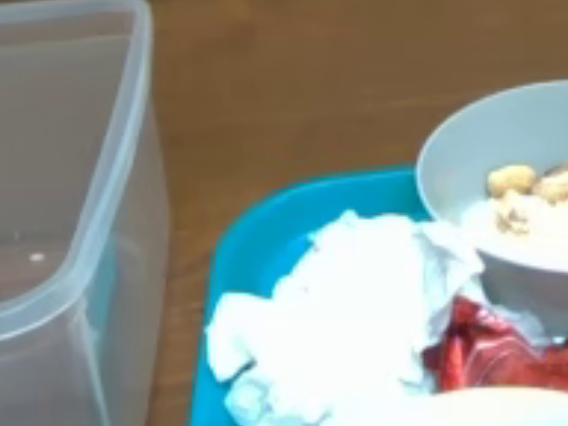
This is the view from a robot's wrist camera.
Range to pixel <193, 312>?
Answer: 37 cm
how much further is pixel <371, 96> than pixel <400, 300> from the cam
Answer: 18 cm
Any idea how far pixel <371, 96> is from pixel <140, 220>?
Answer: 19 cm
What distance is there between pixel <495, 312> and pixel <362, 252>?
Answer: 5 cm
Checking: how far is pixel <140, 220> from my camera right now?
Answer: 32 cm
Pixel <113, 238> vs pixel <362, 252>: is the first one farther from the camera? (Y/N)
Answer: N
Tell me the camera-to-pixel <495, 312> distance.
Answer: 28 cm
